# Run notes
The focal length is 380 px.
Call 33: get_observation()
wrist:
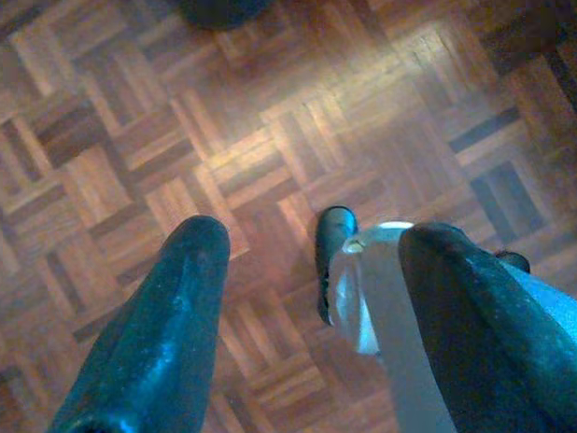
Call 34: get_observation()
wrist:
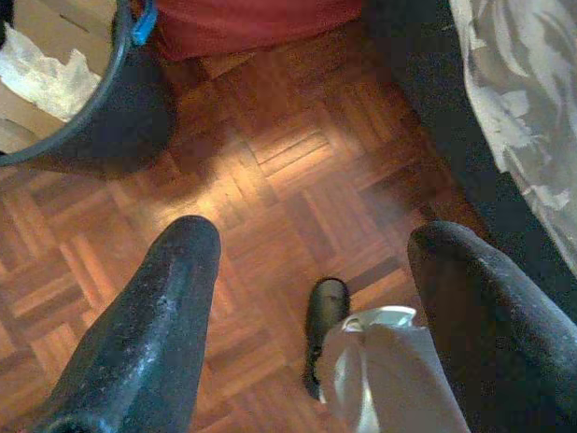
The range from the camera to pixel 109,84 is 34.8 cm.
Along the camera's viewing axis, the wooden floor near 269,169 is 65.6 cm out.
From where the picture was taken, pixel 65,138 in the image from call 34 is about 35.5 cm away.
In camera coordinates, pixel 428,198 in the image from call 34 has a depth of 64.6 cm.
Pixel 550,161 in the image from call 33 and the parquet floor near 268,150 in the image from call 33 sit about 47.0 cm from each other.
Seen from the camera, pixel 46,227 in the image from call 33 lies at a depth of 70.1 cm.
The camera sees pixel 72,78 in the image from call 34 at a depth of 51.0 cm.
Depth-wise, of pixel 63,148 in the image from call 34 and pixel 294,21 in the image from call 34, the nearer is pixel 63,148 in the image from call 34.
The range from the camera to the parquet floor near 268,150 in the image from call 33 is 65.6 cm.
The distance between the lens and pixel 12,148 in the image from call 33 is 70.5 cm.
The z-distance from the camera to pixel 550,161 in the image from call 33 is 61.7 cm.
